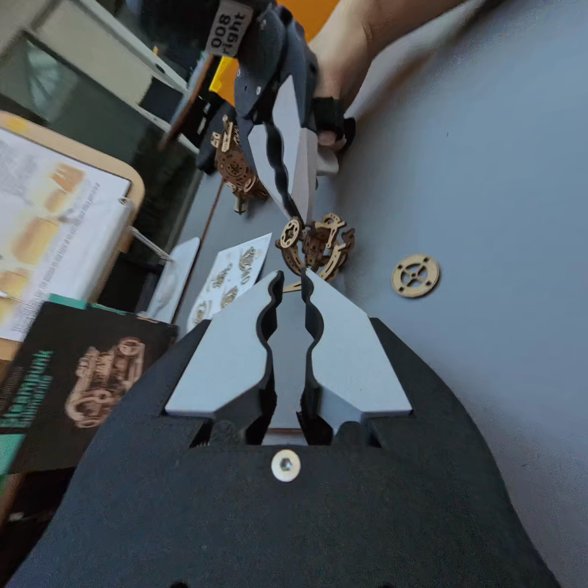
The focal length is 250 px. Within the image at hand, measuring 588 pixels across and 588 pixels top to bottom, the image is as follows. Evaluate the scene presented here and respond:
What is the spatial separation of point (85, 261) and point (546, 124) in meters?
0.517

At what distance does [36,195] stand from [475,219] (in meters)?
0.545

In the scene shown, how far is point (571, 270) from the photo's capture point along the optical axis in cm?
11.3

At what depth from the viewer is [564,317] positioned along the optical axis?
0.362 feet

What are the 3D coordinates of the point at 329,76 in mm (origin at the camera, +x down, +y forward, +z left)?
(-172, 195, -28)

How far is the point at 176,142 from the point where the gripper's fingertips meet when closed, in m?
5.459

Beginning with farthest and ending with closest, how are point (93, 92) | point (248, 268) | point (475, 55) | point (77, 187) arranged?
point (93, 92) > point (77, 187) > point (248, 268) > point (475, 55)

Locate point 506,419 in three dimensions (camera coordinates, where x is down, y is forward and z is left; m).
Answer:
(0.057, 0.112, -0.097)

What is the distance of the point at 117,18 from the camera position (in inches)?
152.49

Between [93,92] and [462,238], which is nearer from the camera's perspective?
[462,238]

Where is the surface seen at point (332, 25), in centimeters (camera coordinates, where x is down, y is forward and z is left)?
(-22.0, 20.2, -3.2)

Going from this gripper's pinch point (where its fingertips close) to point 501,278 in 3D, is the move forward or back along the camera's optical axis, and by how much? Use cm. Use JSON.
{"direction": "back", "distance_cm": 2.2}

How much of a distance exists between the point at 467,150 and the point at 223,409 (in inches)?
8.41

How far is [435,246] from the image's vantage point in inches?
6.36

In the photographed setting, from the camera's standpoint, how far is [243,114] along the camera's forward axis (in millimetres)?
216

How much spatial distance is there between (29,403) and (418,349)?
410mm

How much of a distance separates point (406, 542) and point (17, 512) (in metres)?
1.954

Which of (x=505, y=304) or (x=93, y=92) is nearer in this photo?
(x=505, y=304)

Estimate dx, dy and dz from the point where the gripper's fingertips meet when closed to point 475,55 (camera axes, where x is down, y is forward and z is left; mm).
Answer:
(-167, 35, -139)

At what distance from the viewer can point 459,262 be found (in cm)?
14.8

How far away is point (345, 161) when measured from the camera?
25.8 cm

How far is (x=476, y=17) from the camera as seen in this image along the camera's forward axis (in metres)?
0.199

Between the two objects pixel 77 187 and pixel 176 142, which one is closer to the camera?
pixel 77 187

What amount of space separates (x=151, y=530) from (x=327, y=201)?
0.856ft

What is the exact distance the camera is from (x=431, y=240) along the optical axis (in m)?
0.165

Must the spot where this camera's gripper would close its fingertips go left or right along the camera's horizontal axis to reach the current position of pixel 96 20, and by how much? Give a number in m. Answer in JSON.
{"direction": "left", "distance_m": 2.917}

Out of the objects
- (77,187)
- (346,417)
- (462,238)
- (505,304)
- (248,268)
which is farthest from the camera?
(77,187)
